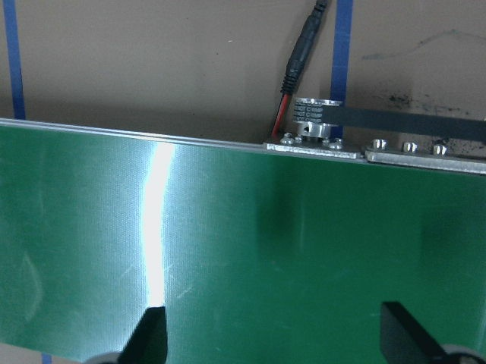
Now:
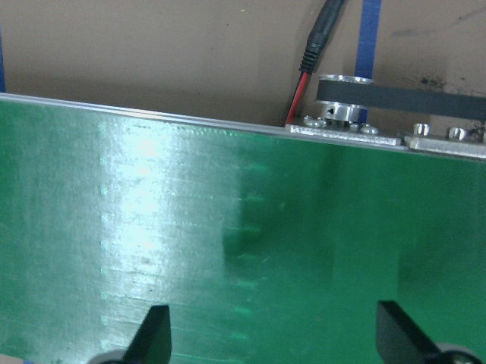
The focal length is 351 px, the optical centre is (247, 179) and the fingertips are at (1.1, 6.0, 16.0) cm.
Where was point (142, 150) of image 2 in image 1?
[144, 167]
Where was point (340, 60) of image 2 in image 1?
[317, 81]
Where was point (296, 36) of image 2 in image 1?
[277, 62]
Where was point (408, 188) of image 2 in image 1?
[368, 194]
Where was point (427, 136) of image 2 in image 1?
[383, 150]
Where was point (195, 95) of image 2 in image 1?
[191, 116]
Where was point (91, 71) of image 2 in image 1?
[99, 97]
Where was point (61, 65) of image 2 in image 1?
[73, 92]
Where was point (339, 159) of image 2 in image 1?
[309, 171]
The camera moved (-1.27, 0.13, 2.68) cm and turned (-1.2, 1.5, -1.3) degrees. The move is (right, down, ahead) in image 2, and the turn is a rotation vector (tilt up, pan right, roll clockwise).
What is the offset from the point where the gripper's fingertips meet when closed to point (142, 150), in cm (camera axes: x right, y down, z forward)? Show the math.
Match in image 1: (144, 167)
Lens distortion: small
Corrected for the turn = (144, 167) rotated by (1.2, -1.5, 1.3) degrees = (134, 157)
Parallax in x = 134 − 142 = -8 px, too small to triangulate
Estimated depth ≈ 16.3 cm
Right of the camera = (x − centre x) × depth ÷ focal length = (142 − 247) × 16.3 ÷ 351 = -4.9 cm
Down from the camera = (y − centre y) × depth ÷ focal length = (150 − 179) × 16.3 ÷ 351 = -1.3 cm
From the fingertips = (right, down, depth) − fingertips = (-4.9, -1.3, 16.3) − (1.1, 6.0, 16.0) = (-6.0, -7.3, 0.3) cm
Would the fingertips close on that exact spot? no
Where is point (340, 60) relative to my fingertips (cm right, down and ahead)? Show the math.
Match in image 1: (317, 81)
Lens distortion: small
Corrected for the turn = (317, 81) rotated by (1.2, -1.5, 1.3) degrees = (310, 75)
Parallax in x = 310 − 340 = -30 px
Pixels from centre = 310 − 247 = 63 px
Depth = (focal length × move right − pixels from centre × move ahead) ÷ parallax = (351 × (-1.27) − 63 × 2.68) ÷ (-30) = (-445.77 − 168.84) ÷ (-30) = -614.61 ÷ (-30) = 20.5 cm
Right of the camera = (x − centre x) × depth ÷ focal length = (340 − 247) × 20.5 ÷ 351 = 5.4 cm
Down from the camera = (y − centre y) × depth ÷ focal length = (60 − 179) × 20.5 ÷ 351 = -7.0 cm
From the fingertips = (right, down, depth) − fingertips = (5.4, -7.0, 20.5) − (1.1, 6.0, 16.0) = (4.3, -13.0, 4.5) cm
Would the fingertips close on that exact spot? no
